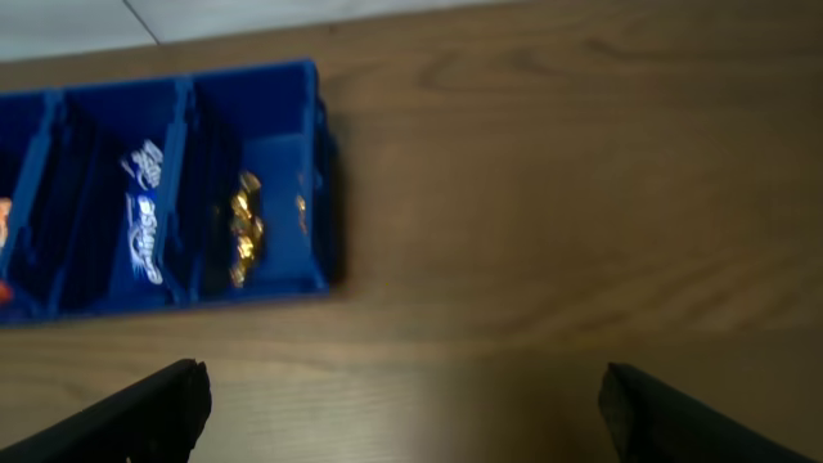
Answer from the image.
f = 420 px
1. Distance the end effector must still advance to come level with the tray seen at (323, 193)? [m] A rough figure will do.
about 0.20 meters
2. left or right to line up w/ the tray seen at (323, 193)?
left
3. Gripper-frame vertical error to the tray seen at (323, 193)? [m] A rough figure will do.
down 0.04 meters
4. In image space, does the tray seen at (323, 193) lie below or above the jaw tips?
above
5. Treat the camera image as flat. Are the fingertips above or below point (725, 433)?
above
